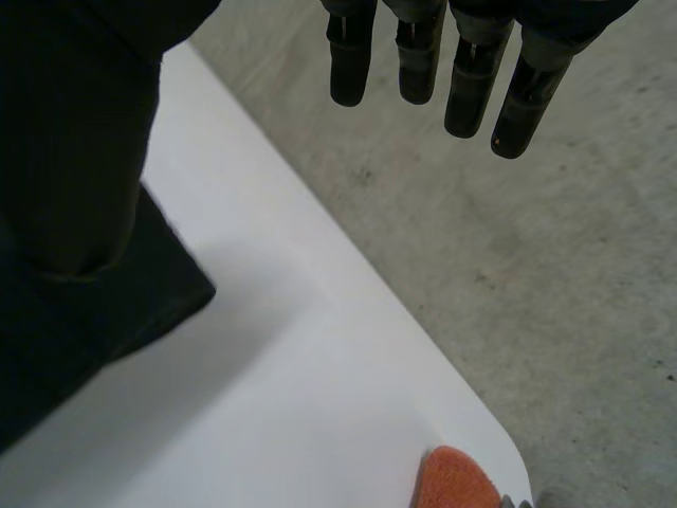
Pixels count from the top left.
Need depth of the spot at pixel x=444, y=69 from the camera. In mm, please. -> About 498 mm.
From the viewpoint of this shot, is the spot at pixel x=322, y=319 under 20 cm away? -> Nope.
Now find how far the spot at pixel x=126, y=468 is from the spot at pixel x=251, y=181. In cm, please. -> About 32.4 cm.
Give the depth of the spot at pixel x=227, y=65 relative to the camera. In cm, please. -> About 58.2 cm.
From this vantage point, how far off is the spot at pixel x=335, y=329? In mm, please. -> About 396 mm.
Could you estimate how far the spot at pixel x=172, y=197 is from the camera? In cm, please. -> About 32.9 cm.
